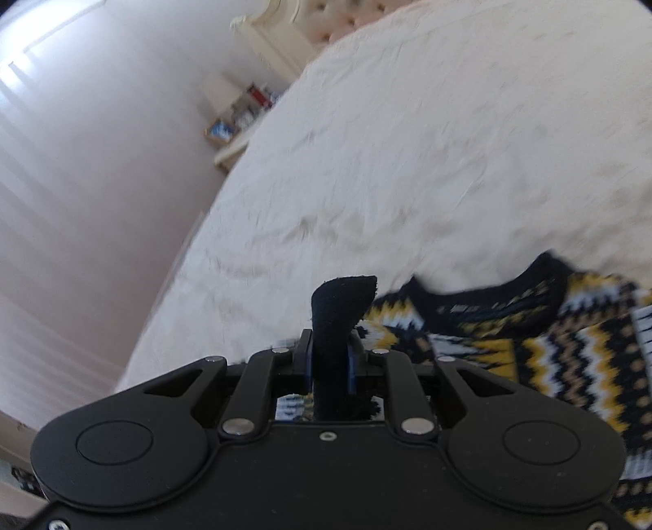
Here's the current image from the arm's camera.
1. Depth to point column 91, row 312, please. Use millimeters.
~1039 mm
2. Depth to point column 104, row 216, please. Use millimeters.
~1085 mm
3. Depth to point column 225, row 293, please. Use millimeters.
~562 mm
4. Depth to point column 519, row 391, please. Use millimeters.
~64 mm
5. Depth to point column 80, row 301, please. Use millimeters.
~995 mm
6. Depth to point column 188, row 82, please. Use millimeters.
~1360 mm
